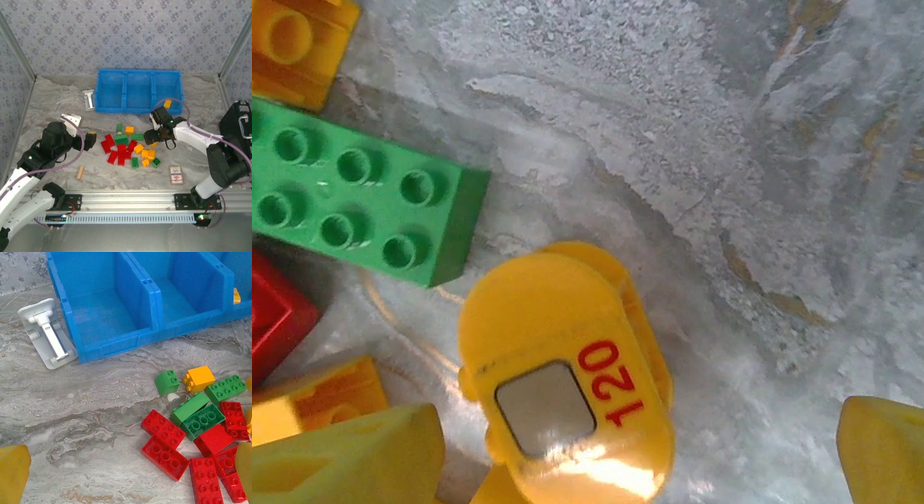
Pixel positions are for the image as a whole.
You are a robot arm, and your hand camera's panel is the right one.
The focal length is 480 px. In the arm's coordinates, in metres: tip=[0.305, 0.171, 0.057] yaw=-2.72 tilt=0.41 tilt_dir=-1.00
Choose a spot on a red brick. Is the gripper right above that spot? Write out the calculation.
Red brick: pixel (261, 318)
Where the gripper would land: (643, 405)
Offset right in the picture ≈ -0.095 m
Offset up in the picture ≈ 0.017 m
Picture right, in the arm's axes = (cos(yaw), sin(yaw)) = (cos(-2.72), sin(-2.72)) = (-0.912, -0.409)
Picture up, in the arm's axes = (-sin(yaw), cos(yaw)) = (0.409, -0.912)
Move = offset right · picture right + offset up · picture up = -0.095 · (-0.912, -0.409) + 0.017 · (0.409, -0.912) = (0.094, 0.023) m
Goal = tip + move = (0.305, 0.171) + (0.094, 0.023) = (0.399, 0.194) m
Length of the move = √(0.094² + 0.023²) = 0.097 m
Lined up (within 0.02 m)? 0.097 ≥ 0.02, so no
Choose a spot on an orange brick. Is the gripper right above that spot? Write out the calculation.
Orange brick: pixel (285, 28)
Where the gripper would land: (643, 405)
Offset right in the picture ≈ -0.085 m
Offset up in the picture ≈ 0.087 m
Picture right, in the arm's axes = (cos(yaw), sin(yaw)) = (cos(-2.72), sin(-2.72)) = (-0.912, -0.409)
Picture up, in the arm's axes = (-sin(yaw), cos(yaw)) = (0.409, -0.912)
Move = offset right · picture right + offset up · picture up = -0.085 · (-0.912, -0.409) + 0.087 · (0.409, -0.912) = (0.113, -0.045) m
Goal = tip + move = (0.305, 0.171) + (0.113, -0.045) = (0.418, 0.126) m
Length of the move = √(0.113² + (-0.045)²) = 0.122 m
Lined up (within 0.02 m)? 0.122 ≥ 0.02, so no
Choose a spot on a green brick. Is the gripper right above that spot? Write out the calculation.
Green brick: pixel (354, 200)
Where the gripper would land: (643, 405)
Offset right in the picture ≈ -0.070 m
Offset up in the picture ≈ 0.047 m
Picture right, in the arm's axes = (cos(yaw), sin(yaw)) = (cos(-2.72), sin(-2.72)) = (-0.912, -0.409)
Picture up, in the arm's axes = (-sin(yaw), cos(yaw)) = (0.409, -0.912)
Move = offset right · picture right + offset up · picture up = -0.070 · (-0.912, -0.409) + 0.047 · (0.409, -0.912) = (0.083, -0.014) m
Goal = tip + move = (0.305, 0.171) + (0.083, -0.014) = (0.388, 0.157) m
Length of the move = √(0.083² + (-0.014)²) = 0.084 m
Lined up (within 0.02 m)? 0.084 ≥ 0.02, so no
